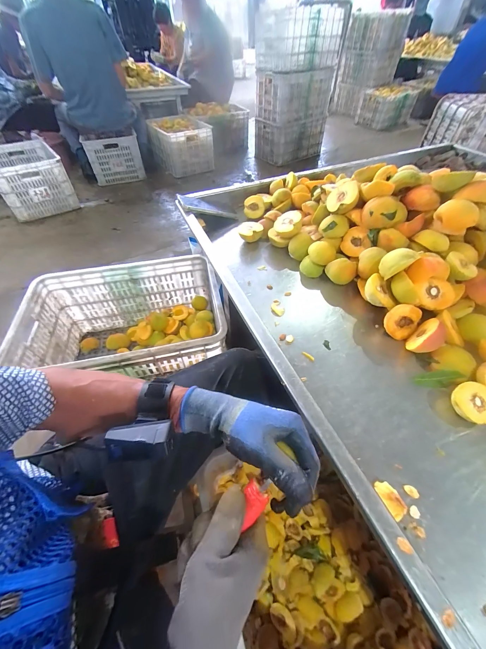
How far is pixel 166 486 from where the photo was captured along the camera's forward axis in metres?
0.36

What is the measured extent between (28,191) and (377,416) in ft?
6.14

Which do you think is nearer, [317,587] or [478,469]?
[478,469]

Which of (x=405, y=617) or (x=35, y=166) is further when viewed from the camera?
(x=35, y=166)

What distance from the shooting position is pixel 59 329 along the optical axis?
2.651 ft

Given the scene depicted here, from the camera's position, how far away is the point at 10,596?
15.2 cm

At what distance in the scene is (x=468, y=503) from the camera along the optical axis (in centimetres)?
30.0

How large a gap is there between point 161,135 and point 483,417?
86.65 inches

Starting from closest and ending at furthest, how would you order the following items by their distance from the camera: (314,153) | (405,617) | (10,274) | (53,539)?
(53,539) → (405,617) → (10,274) → (314,153)

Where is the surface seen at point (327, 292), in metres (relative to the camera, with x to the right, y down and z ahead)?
(0.177, -0.067, 0.530)

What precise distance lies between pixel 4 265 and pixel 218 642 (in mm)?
1699

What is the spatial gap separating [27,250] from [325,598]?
179.4 cm

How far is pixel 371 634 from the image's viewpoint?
0.39 m

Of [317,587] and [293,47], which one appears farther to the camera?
[293,47]

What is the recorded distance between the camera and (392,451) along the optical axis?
331mm

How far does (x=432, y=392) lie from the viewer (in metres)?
0.38

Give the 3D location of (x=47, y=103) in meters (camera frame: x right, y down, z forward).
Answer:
(-1.268, -1.433, 1.652)

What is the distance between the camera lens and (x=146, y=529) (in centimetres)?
33.2

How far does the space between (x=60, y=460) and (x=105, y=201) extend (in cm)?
169.9

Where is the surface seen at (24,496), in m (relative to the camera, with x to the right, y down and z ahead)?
(-0.174, 0.137, 0.202)

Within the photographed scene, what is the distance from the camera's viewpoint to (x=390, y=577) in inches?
16.56

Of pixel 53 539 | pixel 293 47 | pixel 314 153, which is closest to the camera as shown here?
pixel 53 539

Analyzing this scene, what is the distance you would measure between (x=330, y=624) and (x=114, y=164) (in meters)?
2.23
